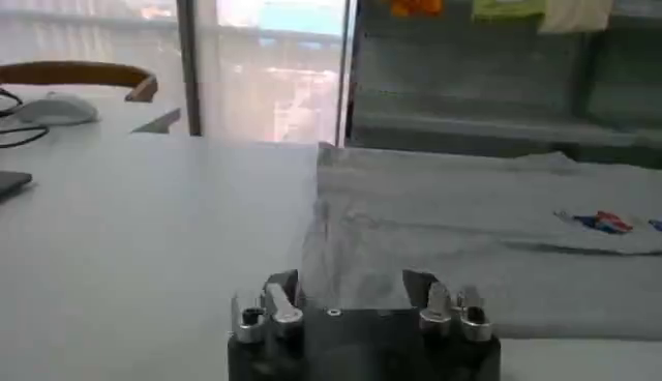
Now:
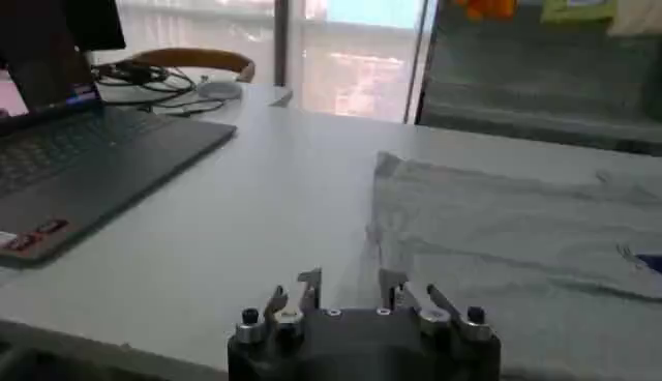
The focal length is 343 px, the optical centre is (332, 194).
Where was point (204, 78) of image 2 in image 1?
[48, 95]
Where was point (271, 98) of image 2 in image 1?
[140, 120]
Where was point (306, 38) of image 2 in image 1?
[222, 48]
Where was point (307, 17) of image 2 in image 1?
[221, 22]
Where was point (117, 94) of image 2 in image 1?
out of view
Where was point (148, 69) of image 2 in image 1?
out of view
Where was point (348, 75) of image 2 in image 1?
[274, 87]
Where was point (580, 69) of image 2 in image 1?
[511, 72]
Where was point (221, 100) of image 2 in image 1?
[47, 128]
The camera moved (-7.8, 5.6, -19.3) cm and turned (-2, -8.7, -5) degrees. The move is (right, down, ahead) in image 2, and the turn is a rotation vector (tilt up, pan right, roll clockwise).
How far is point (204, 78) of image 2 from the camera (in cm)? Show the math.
In image 1: (48, 95)
Lens distortion: small
Without the rotation = (48, 95) rotated by (2, 8.7, 5) degrees = (133, 73)
Shift in x = 133 − 204 = -71 px
Pixels from centre = 133 − 332 = -199 px
Depth = (focal length × move right − pixels from centre × move ahead) ÷ shift = (343 × (-7.8) − (-199) × (-19.3)) ÷ (-71) = (-2675.4 − 3840.7) ÷ (-71) = -6516.1 ÷ (-71) = 91.8 cm
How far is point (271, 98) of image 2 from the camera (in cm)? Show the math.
In image 1: (140, 120)
Lens distortion: small
Without the rotation = (140, 120) rotated by (2, 8.7, 5) degrees = (209, 99)
Shift in x = 209 − 271 = -62 px
Pixels from centre = 209 − 332 = -123 px
Depth = (focal length × move right − pixels from centre × move ahead) ÷ shift = (343 × (-7.8) − (-123) × (-19.3)) ÷ (-62) = (-2675.4 − 2373.9) ÷ (-62) = -5049.3 ÷ (-62) = 81.4 cm
